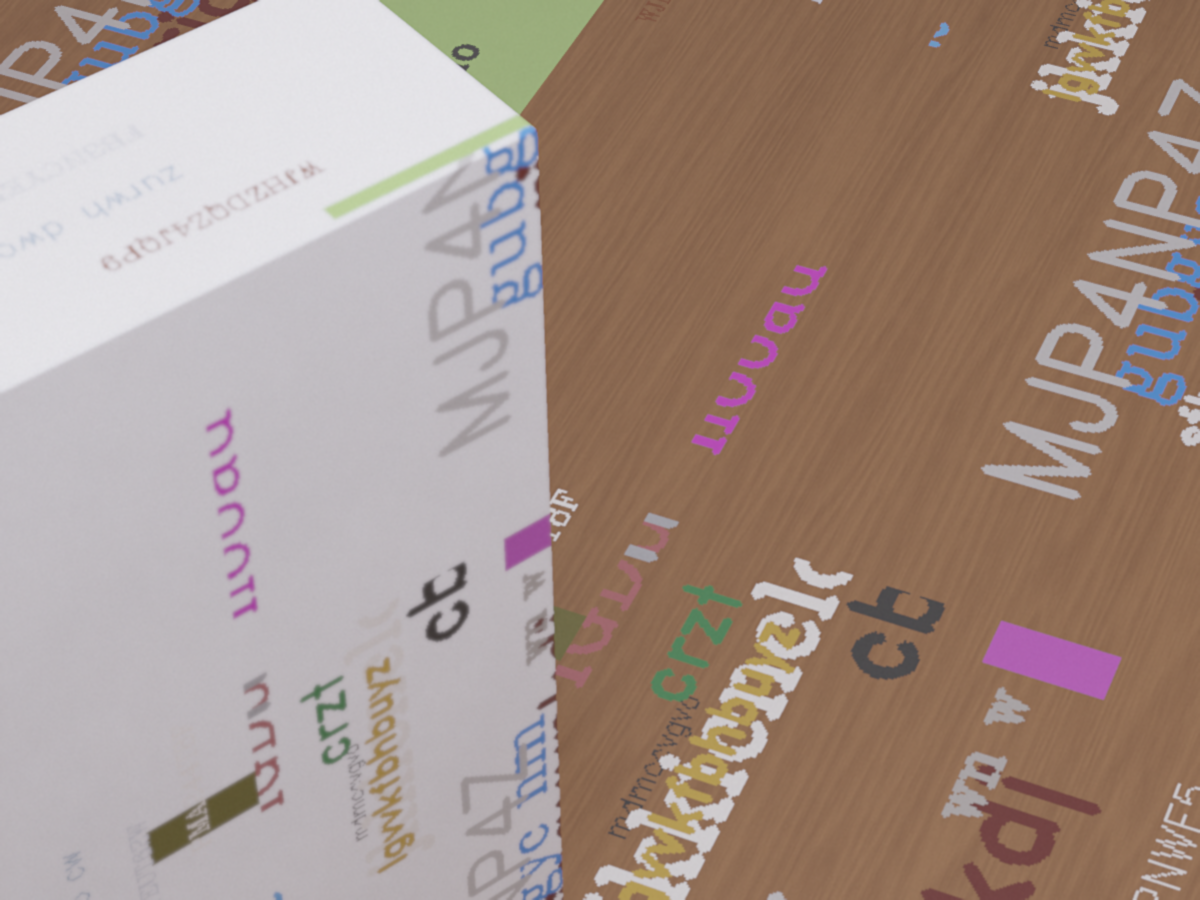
I want to know how far the surface at (74, 302) is from the surface at (548, 643). I need it in inches. Digits only.
5.6
What's the range from the camera to the surface at (1101, 541) (inches)? Digits only.
31.6
What distance is the surface at (499, 257) from the camera at (inches)? Digits only.
19.0
Depth estimate for the surface at (785, 549), please. I need it in inches. Digits only.
31.6
